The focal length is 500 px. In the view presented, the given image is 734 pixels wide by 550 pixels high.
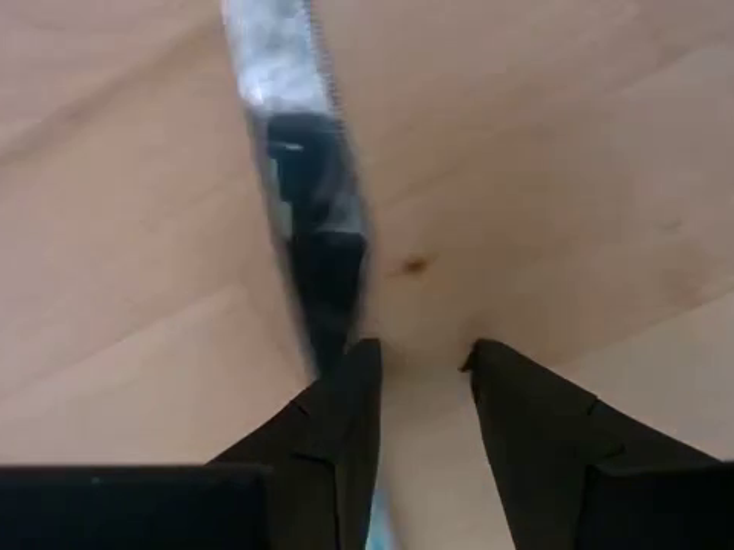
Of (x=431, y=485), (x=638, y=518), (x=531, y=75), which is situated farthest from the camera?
(x=431, y=485)

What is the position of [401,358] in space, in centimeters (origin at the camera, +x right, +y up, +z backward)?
(0.7, -1.8, -10.4)

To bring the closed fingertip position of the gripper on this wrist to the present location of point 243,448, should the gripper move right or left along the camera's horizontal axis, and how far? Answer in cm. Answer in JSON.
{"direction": "left", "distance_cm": 3.0}

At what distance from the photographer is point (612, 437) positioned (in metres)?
0.062

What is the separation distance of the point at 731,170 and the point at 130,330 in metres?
0.125

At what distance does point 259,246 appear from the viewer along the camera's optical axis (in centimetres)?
10.2

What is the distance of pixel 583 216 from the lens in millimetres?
94

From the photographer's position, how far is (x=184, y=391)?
0.112m

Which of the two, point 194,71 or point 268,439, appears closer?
point 268,439

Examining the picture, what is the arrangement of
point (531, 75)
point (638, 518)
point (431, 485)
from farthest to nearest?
point (431, 485) > point (531, 75) > point (638, 518)

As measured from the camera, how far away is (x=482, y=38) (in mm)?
89

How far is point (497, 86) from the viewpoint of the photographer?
90 millimetres

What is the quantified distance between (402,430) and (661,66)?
0.087m

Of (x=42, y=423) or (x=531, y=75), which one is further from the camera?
(x=42, y=423)

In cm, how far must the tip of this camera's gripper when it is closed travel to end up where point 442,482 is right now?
2.6

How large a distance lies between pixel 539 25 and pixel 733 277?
0.200ft

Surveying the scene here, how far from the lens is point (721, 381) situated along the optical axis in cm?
9.8

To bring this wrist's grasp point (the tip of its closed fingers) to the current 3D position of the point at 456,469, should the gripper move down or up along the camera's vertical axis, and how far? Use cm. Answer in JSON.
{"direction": "down", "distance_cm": 2.3}

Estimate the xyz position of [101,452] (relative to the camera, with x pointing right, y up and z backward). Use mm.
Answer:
(-62, -42, -118)

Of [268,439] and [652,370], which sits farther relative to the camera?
[652,370]

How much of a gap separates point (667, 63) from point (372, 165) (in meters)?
0.056

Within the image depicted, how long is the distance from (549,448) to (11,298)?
11.4cm

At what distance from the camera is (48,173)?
104mm

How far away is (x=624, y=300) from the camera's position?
0.316 ft

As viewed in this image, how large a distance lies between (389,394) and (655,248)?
0.201 ft

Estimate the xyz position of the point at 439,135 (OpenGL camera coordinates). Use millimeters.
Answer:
(14, 26, -93)

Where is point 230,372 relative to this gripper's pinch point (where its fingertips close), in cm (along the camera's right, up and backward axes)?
(-4.5, -0.1, 0.0)
